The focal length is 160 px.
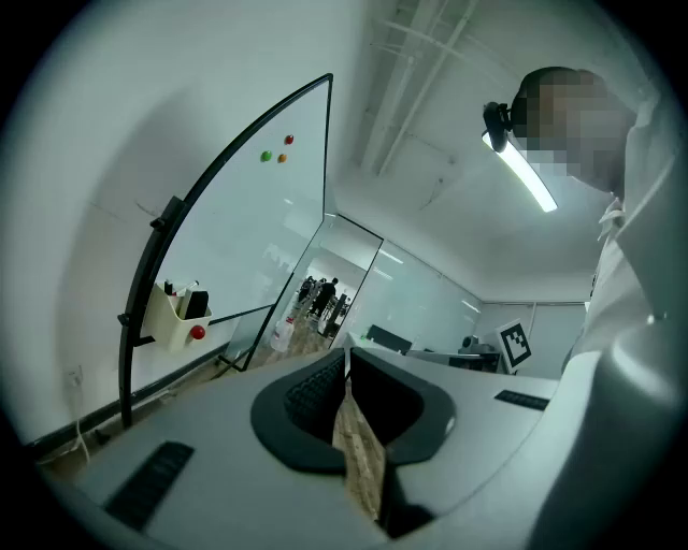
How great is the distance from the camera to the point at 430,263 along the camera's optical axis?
2.513 metres

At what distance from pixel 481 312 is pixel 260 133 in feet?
12.587

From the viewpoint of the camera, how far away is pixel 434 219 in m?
2.610

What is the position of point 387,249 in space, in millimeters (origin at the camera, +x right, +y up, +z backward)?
(666, 344, -2503)

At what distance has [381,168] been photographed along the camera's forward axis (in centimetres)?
242.7

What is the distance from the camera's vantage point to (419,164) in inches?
84.29

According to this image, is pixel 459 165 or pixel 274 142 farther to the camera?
pixel 459 165

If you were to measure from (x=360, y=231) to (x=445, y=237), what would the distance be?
61.79 inches

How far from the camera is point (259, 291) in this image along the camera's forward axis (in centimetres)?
84.7

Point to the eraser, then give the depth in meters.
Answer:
(196, 303), 0.272 meters

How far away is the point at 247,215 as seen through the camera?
0.437 meters

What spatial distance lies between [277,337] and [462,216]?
139.81 inches

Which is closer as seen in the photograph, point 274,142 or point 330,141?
point 274,142

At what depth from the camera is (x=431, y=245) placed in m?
2.602

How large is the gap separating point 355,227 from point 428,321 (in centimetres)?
193.4

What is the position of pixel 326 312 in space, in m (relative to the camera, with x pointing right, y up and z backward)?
(-0.456, -0.979, -3.824)

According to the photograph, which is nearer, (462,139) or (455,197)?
(462,139)

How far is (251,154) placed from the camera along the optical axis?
0.309m
